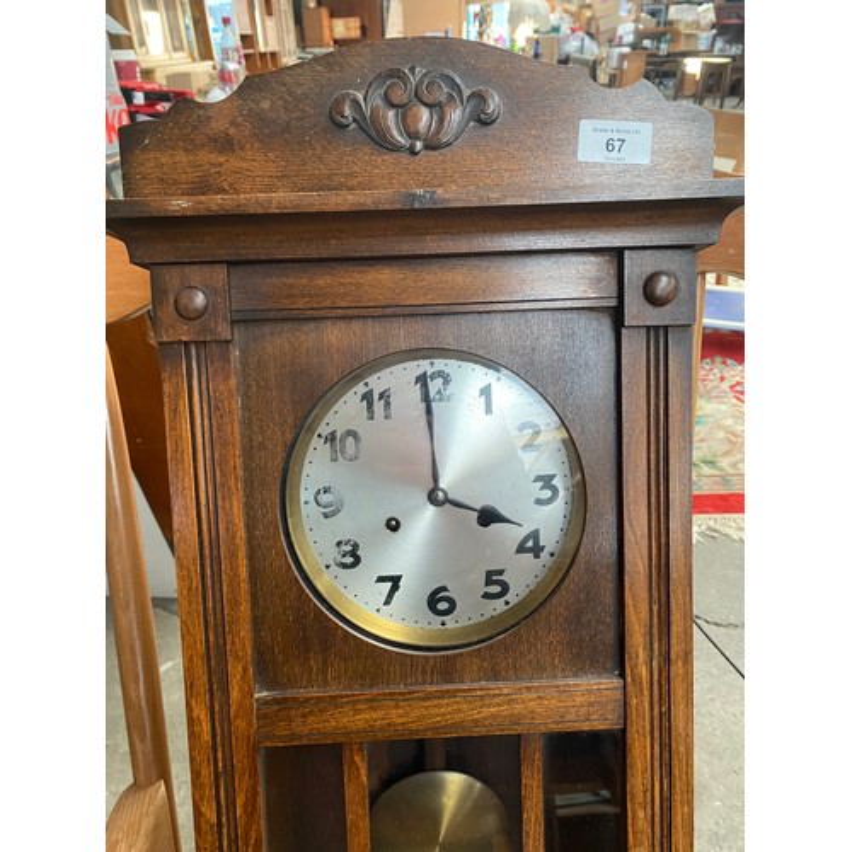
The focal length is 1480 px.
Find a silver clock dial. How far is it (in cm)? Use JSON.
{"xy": [433, 500], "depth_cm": 96.6}
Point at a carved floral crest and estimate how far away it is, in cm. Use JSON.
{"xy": [414, 109], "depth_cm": 91.1}
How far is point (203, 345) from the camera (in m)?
0.947
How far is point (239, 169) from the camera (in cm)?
91.8
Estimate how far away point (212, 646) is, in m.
0.965
